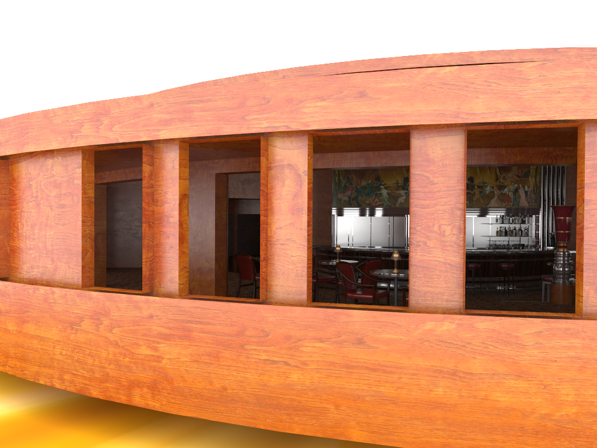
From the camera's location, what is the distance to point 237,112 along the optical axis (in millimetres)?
4475

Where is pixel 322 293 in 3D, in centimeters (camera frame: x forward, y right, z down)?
(961, 44, 116)

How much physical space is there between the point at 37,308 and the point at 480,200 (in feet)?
43.4

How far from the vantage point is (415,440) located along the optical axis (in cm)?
404

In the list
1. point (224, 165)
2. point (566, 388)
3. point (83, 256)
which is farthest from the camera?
point (224, 165)

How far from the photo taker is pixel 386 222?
1622 cm

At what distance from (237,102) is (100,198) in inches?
267

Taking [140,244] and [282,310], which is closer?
[282,310]

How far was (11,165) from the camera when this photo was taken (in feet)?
20.8

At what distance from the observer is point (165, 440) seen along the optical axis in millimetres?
5226

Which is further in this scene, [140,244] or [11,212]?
[140,244]

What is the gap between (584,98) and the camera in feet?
12.4

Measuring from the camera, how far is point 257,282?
11.5 metres

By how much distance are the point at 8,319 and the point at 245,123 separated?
3.81m

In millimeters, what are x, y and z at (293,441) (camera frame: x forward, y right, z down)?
(5206, -50, 2120)

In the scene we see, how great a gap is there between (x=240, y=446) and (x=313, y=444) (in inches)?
28.4

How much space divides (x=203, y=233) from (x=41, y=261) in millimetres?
2494

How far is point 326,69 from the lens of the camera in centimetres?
708

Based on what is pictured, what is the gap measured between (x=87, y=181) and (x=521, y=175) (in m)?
13.6

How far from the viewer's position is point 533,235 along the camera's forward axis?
15757 mm

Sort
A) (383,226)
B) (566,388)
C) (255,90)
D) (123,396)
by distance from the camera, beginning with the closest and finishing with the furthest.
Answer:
(566,388) < (255,90) < (123,396) < (383,226)

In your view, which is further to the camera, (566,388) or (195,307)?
(195,307)

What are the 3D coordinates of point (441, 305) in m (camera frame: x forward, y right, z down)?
(4.19, 1.16, 0.60)
